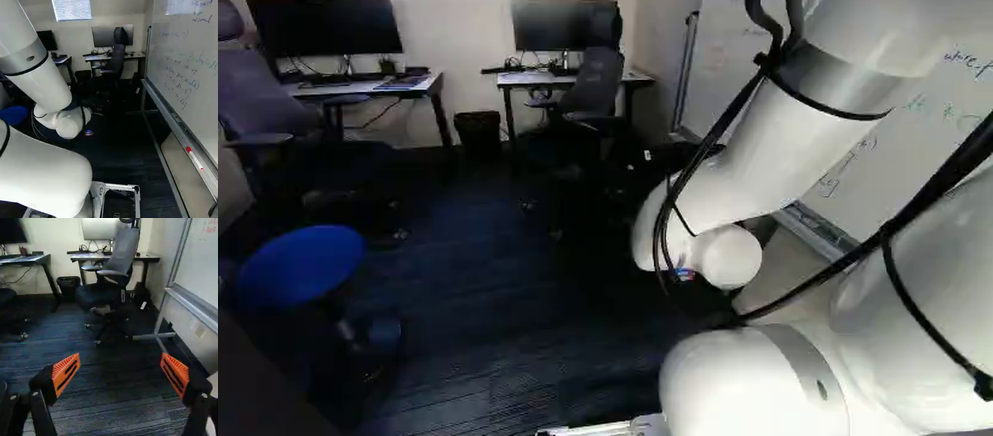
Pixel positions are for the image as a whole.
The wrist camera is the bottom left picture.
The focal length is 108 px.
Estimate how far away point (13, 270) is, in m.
1.795
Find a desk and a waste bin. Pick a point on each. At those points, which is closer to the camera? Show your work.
Desk: pixel (150, 258), depth ≈ 153.3 cm
Waste bin: pixel (67, 288), depth ≈ 188.8 cm
Comparison: 153.3 < 188.8
Closer: desk
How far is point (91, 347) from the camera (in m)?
1.263
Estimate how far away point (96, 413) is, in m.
0.796
